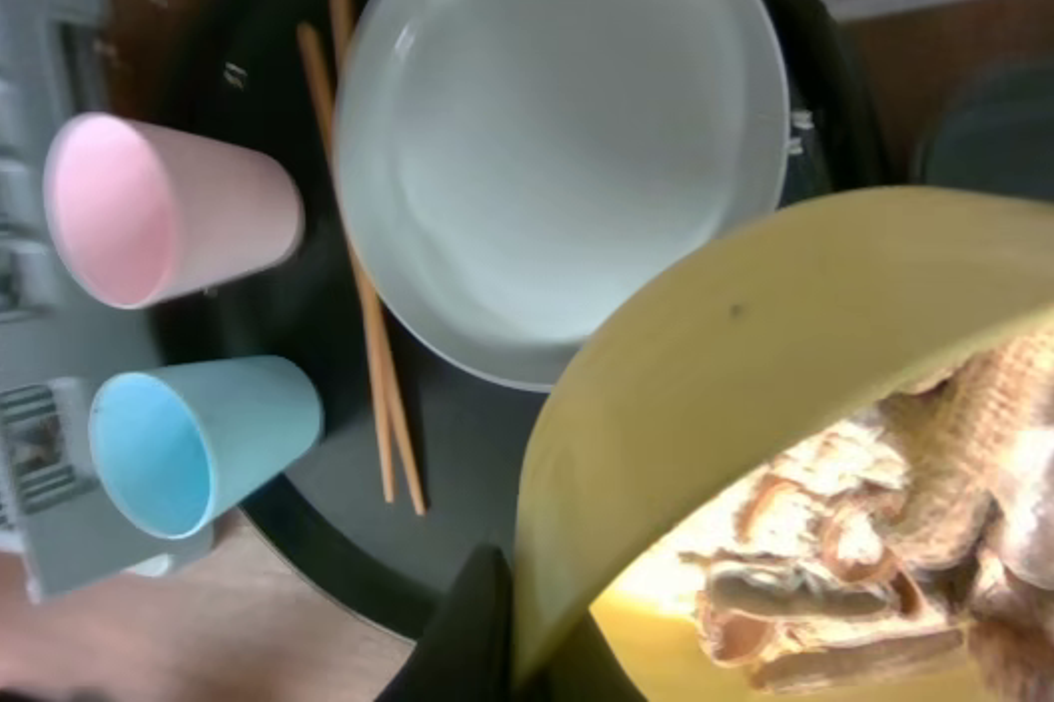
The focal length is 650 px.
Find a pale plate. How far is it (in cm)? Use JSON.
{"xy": [565, 110], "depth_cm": 26.1}
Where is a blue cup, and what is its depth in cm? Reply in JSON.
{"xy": [202, 425], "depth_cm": 26.6}
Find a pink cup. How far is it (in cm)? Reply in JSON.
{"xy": [174, 206], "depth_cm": 24.5}
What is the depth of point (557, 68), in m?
0.259
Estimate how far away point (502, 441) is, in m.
0.306
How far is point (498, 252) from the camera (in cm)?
28.6
